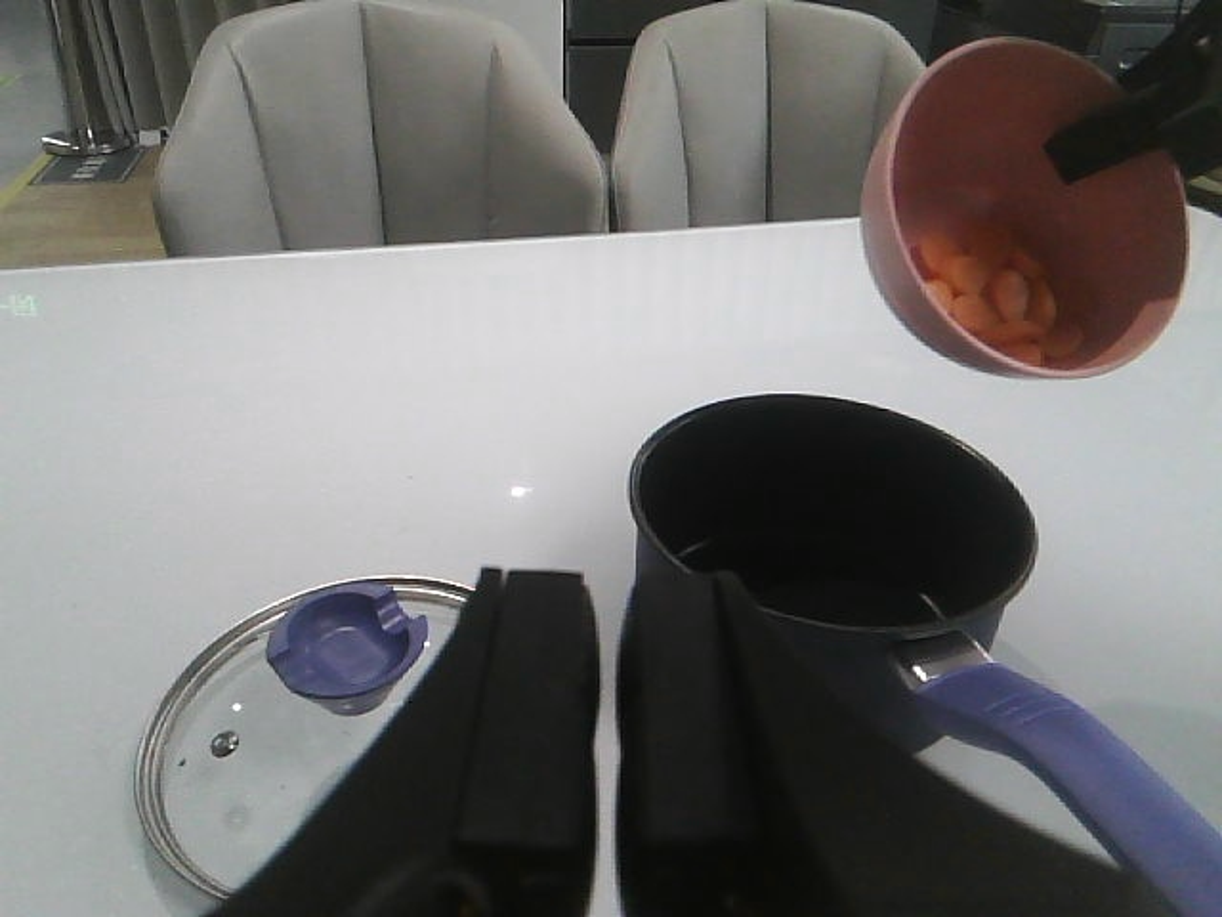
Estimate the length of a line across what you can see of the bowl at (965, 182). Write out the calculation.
Real size ≈ 12.6 cm
Edge pixels: (862, 208), (1184, 208)
Apparent size = 1184 - 862 = 322 px
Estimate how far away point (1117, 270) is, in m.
0.385
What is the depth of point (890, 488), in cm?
47.1
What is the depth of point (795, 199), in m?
1.253
